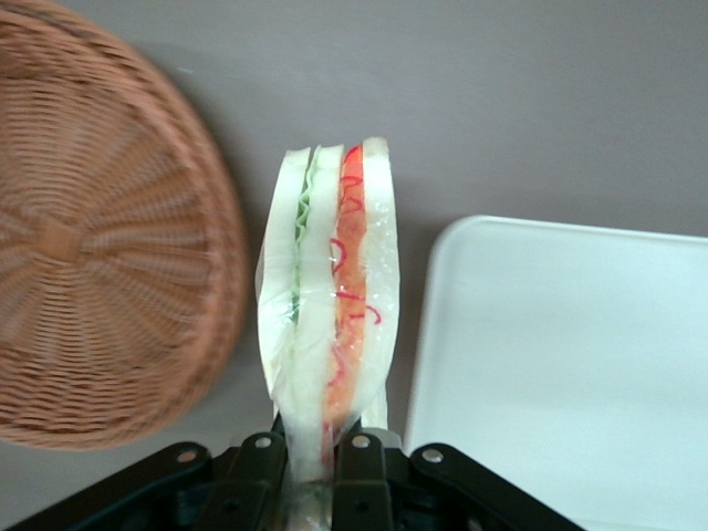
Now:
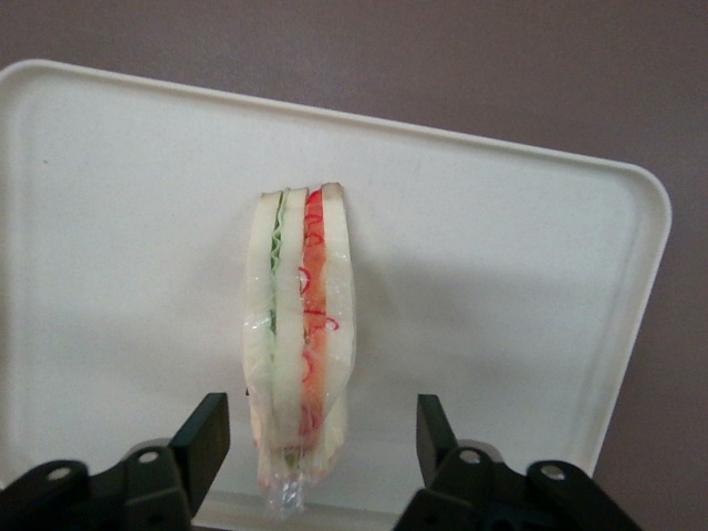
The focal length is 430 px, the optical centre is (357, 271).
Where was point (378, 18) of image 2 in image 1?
out of view
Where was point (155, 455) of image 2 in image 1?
on the gripper
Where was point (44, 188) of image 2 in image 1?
[460, 301]
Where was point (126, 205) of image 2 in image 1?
[521, 310]
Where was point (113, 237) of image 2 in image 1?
[508, 333]
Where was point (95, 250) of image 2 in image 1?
[493, 344]
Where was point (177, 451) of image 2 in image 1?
on the gripper
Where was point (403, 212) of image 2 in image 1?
out of view
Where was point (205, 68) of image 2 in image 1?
[597, 207]
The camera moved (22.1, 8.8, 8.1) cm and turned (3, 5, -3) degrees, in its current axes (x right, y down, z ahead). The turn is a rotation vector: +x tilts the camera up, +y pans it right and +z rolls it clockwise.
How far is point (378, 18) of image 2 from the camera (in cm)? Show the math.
In image 1: out of view, so can't triangulate
Estimated depth ≈ 22.4 cm
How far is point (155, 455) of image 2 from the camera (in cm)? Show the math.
In image 1: it moves with the camera, so can't triangulate
Estimated depth ≈ 11.2 cm
